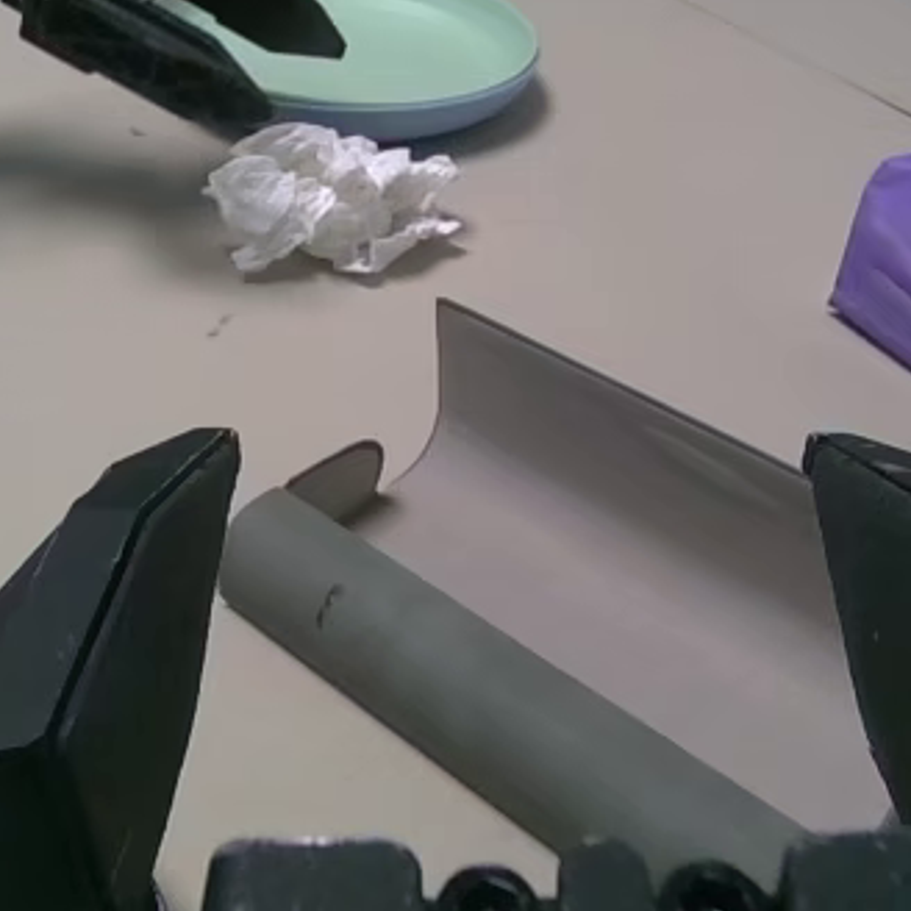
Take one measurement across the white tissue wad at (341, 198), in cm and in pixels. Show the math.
Real size ~ 8.5 cm
Endpoints: (209, 195), (437, 201)
Size in the image = sqrt((437 - 209)**2 + (201 - 195)**2) = 228 px
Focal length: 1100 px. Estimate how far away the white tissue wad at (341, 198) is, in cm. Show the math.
Depth = focal length * real size / size in the image = 1100 * 8.5 / 228 = 41.0 cm
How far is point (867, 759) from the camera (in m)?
0.240
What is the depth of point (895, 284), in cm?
36.5
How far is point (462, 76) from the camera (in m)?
0.538
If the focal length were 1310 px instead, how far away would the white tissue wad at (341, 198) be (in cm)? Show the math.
Depth = focal length * real size / size in the image = 1310 * 8.5 / 228 = 48.8 cm
